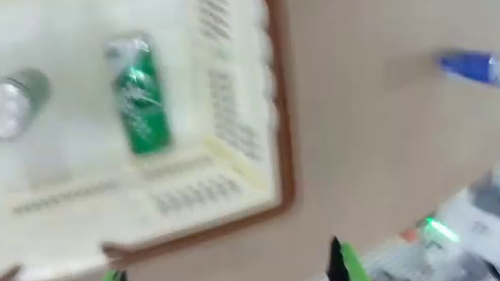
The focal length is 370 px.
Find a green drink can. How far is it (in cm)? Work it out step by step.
Position in the image: (129, 53)
Endpoints: (116, 99), (160, 89)
Span in the image = sqrt((160 - 116)**2 + (99 - 89)**2) = 45 px
Actual span ~ 5.1 cm
Distance = focal length * actual span / span in the image = 370 * 5.1 / 45 = 41.9 cm
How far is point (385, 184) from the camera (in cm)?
65.6
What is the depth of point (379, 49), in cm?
57.8
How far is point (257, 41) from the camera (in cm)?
27.1
